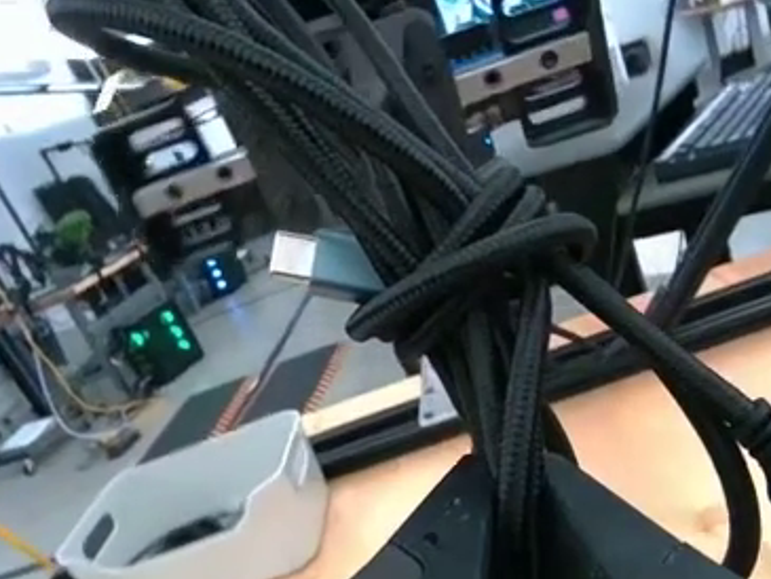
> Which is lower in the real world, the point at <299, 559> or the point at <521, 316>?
the point at <299, 559>
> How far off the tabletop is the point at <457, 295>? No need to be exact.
about 0.26 m
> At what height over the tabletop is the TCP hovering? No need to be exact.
about 0.23 m
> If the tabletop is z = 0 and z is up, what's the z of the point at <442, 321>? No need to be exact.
about 0.26 m
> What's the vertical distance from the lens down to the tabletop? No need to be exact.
about 0.29 m
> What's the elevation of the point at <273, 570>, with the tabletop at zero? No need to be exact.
about 0.00 m
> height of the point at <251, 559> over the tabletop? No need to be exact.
about 0.02 m
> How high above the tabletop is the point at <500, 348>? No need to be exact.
about 0.25 m
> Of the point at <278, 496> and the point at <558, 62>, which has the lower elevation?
the point at <278, 496>
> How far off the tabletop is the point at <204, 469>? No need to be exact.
about 0.05 m
